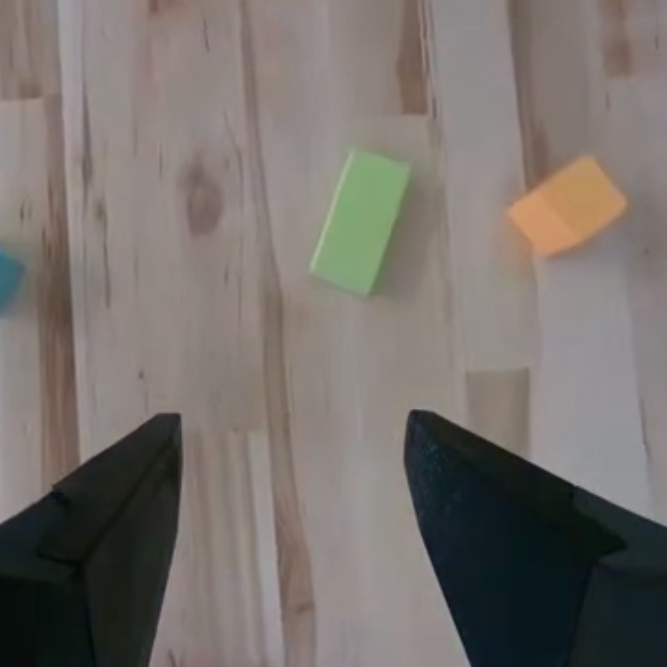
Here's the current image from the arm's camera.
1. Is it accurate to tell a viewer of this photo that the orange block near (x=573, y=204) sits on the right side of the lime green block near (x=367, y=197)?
Yes
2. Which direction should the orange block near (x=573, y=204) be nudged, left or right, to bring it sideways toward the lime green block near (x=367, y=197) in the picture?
Left
